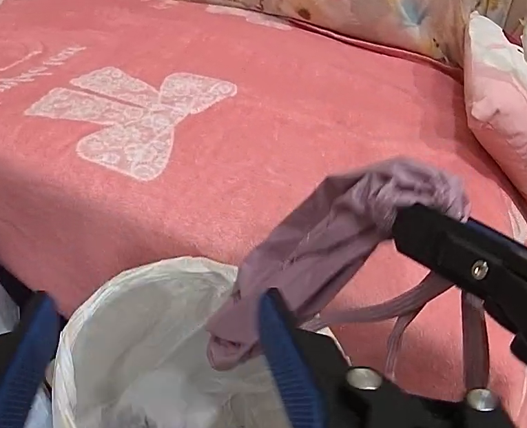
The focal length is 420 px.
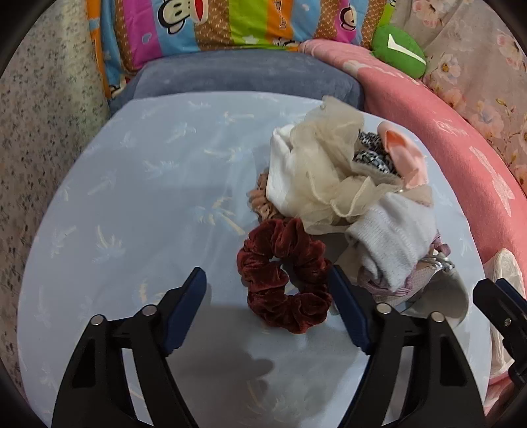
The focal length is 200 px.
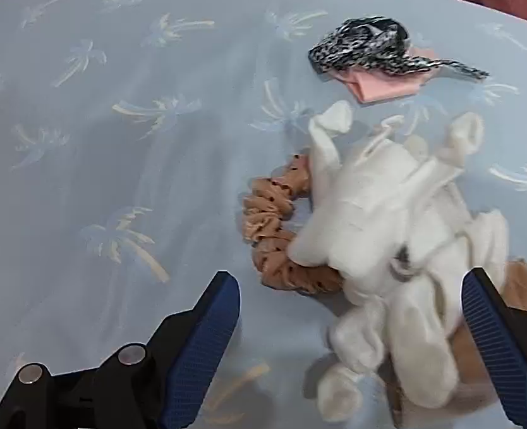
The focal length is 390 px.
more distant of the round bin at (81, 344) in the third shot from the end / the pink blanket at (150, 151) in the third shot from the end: The pink blanket.
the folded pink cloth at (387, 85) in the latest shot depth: 0.237 m.
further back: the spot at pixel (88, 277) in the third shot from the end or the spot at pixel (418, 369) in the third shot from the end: The spot at pixel (88, 277) in the third shot from the end.
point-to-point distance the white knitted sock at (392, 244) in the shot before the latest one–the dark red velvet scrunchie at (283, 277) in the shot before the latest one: 0.074 m.
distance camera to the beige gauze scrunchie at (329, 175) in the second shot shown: 0.141 m.
